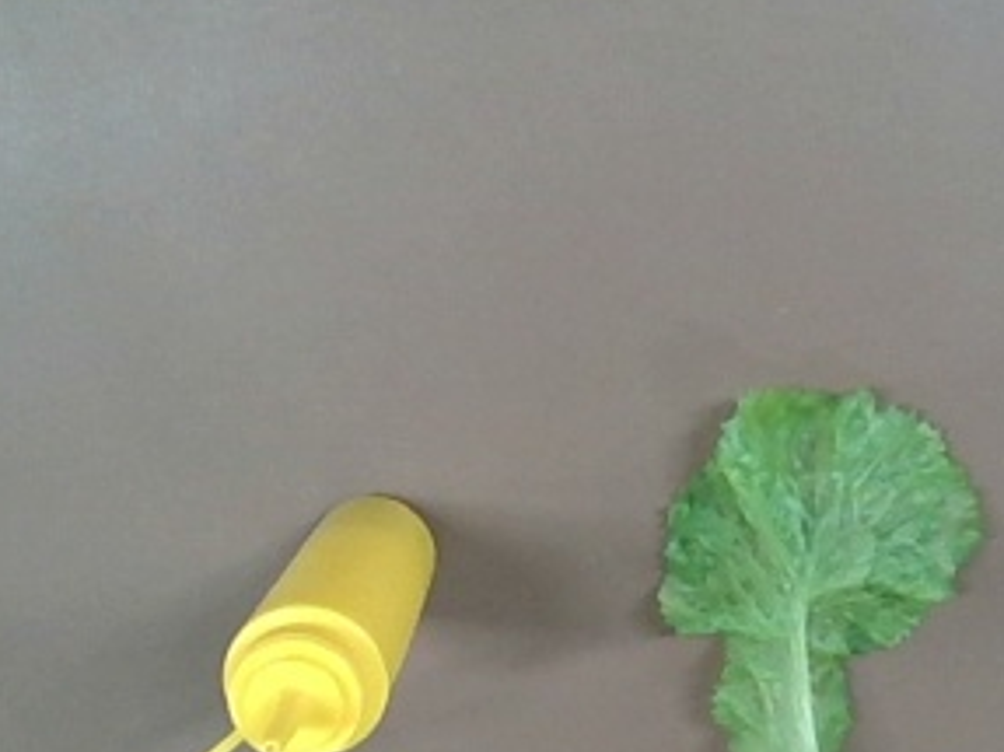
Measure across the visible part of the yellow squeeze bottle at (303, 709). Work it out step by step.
Actual size: about 4.4 cm
Opposite edges: (225, 657), (356, 745)
Size in the image = sqrt((356 - 225)^2 + (745 - 657)^2) = 158 px
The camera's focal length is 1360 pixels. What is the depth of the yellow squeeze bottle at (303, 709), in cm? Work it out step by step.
Distance = focal length * actual size / size in the image = 1360 * 4.4 / 158 = 37.9 cm
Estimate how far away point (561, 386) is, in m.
0.515
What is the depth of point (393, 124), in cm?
49.1
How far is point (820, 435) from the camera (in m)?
0.508
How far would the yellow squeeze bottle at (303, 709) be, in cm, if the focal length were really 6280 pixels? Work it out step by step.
Distance = focal length * actual size / size in the image = 6280 * 4.4 / 158 = 174.9 cm
